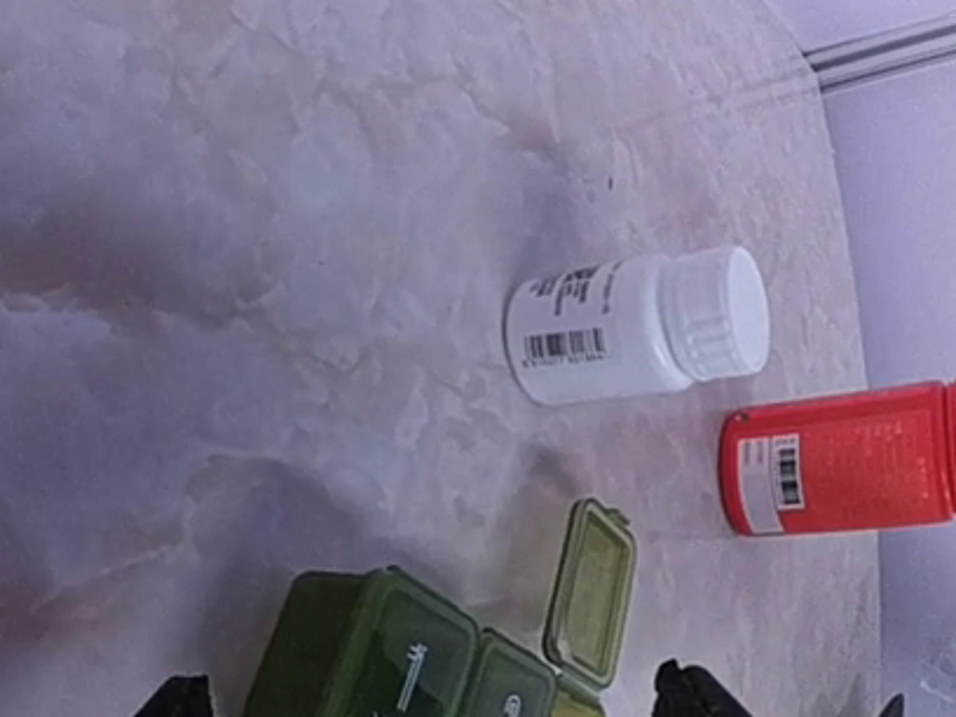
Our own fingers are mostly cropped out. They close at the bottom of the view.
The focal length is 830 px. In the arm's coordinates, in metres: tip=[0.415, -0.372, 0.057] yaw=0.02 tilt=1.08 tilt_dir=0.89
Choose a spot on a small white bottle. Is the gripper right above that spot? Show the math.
Small white bottle: at (650, 324)
Where the gripper would land: (213, 670)
Gap right in the picture ~ 0.082 m
Gap up in the picture ~ 0.066 m
Picture right, in the arm's axes = (cos(yaw), sin(yaw)) = (cos(0.02), sin(0.02)) = (1.000, 0.020)
Picture up, in the arm's axes = (-sin(yaw), cos(yaw)) = (-0.020, 1.000)
Move = gap right * picture right + gap up * picture up = 0.082 * (1.000, 0.020) + 0.066 * (-0.020, 1.000) = (0.081, 0.068) m
New position = tip + move = (0.415, -0.372) + (0.081, 0.068) = (0.496, -0.304) m
Length of the move = sqrt(0.081**2 + 0.068**2) = 0.106 m
Lined up (within 0.02 m)? 0.106 >= 0.02, so no
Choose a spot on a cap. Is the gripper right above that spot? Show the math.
Cap: at (713, 291)
Where the gripper would land: (213, 670)
Gap right in the picture ~ 0.083 m
Gap up in the picture ~ 0.070 m
Picture right, in the arm's axes = (cos(yaw), sin(yaw)) = (cos(0.02), sin(0.02)) = (1.000, 0.020)
Picture up, in the arm's axes = (-sin(yaw), cos(yaw)) = (-0.020, 1.000)
Move = gap right * picture right + gap up * picture up = 0.083 * (1.000, 0.020) + 0.070 * (-0.020, 1.000) = (0.082, 0.072) m
New position = tip + move = (0.415, -0.372) + (0.082, 0.072) = (0.497, -0.300) m
Length of the move = sqrt(0.082**2 + 0.072**2) = 0.109 m
Lined up (within 0.02 m)? 0.109 >= 0.02, so no
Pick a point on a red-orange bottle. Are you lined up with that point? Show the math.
Red-orange bottle: at (896, 455)
Where the gripper would land: (213, 670)
Gap right in the picture ~ 0.220 m
Gap up in the picture ~ 0.039 m
Picture right, in the arm's axes = (cos(yaw), sin(yaw)) = (cos(0.02), sin(0.02)) = (1.000, 0.020)
Picture up, in the arm's axes = (-sin(yaw), cos(yaw)) = (-0.020, 1.000)
Move = gap right * picture right + gap up * picture up = 0.220 * (1.000, 0.020) + 0.039 * (-0.020, 1.000) = (0.219, 0.043) m
New position = tip + move = (0.415, -0.372) + (0.219, 0.043) = (0.634, -0.329) m
Length of the move = sqrt(0.219**2 + 0.043**2) = 0.223 m
Lined up (within 0.02 m)? 0.223 >= 0.02, so no
